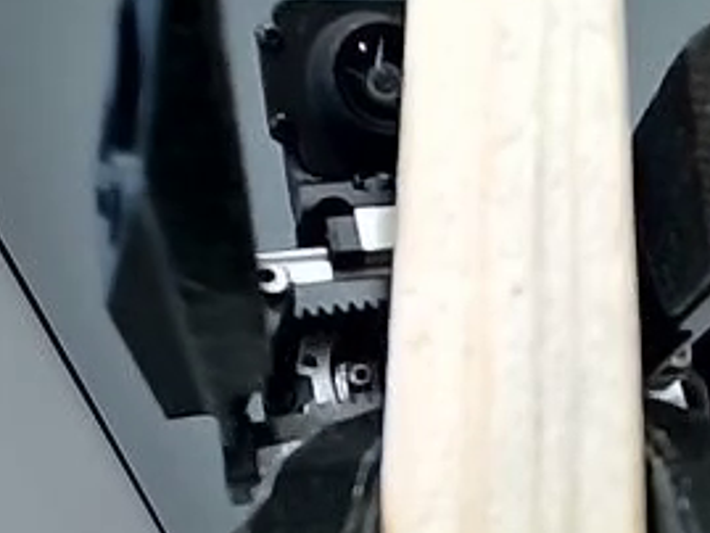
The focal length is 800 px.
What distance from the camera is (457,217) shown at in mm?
78

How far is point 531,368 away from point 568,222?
0.015 m

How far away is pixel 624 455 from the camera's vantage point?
2.55 inches

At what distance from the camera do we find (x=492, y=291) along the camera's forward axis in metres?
0.074

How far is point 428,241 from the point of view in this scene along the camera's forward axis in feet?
0.257

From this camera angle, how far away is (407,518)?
67mm

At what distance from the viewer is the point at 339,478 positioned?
73mm

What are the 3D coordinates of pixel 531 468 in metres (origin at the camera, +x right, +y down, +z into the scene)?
(0.015, 0.017, 0.066)

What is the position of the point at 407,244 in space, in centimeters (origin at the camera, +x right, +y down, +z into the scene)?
(0.5, -0.2, 8.0)

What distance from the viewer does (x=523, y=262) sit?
7.4cm

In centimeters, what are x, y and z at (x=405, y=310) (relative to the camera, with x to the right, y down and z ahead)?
(0.5, 0.4, 7.7)

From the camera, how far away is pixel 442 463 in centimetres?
6.8

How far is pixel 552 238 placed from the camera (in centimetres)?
7.5
